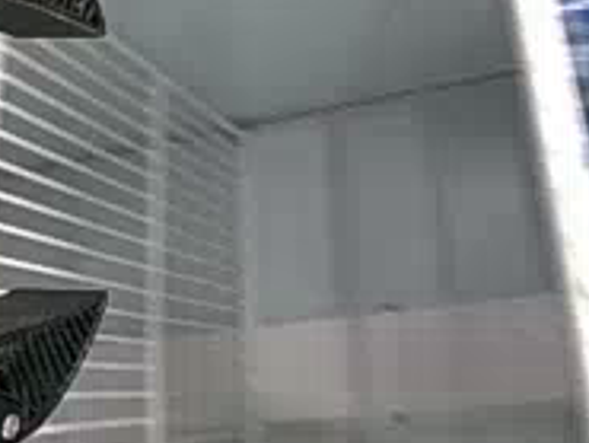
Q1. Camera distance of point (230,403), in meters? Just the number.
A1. 0.634

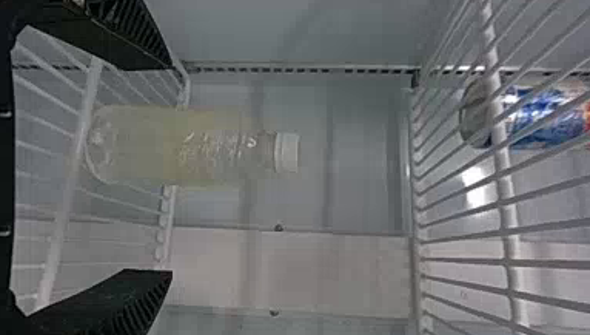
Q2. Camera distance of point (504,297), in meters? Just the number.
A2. 0.342

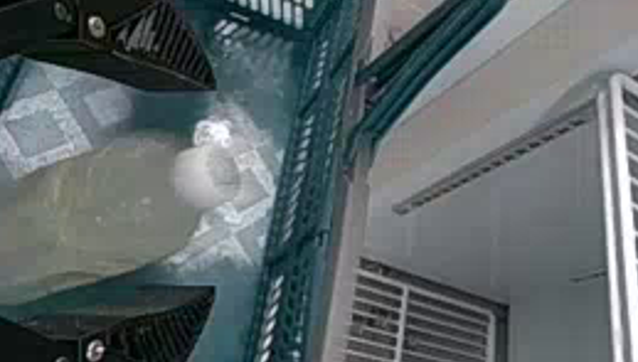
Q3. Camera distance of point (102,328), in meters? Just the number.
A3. 0.138

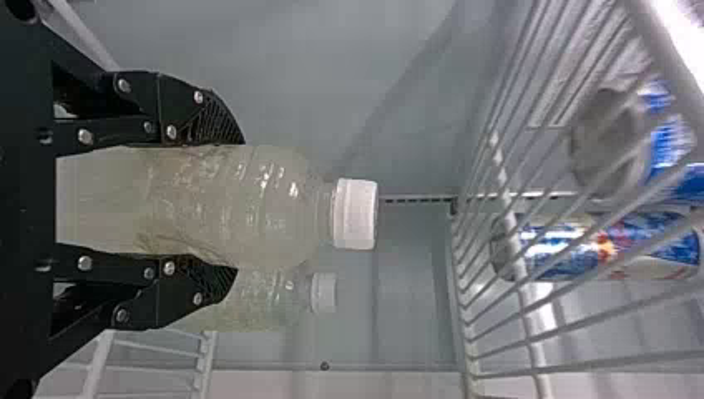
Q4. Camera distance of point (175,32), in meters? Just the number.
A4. 0.237

